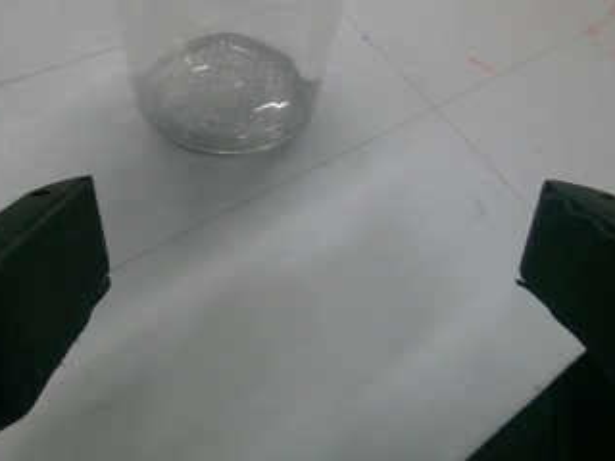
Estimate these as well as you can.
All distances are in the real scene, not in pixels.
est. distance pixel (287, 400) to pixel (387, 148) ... 10.4 cm
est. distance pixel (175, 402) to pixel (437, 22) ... 20.8 cm
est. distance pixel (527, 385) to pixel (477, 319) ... 2.5 cm
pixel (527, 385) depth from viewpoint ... 13.7 cm
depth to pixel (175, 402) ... 11.6 cm
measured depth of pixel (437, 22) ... 21.1 cm
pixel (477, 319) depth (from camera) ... 14.4 cm
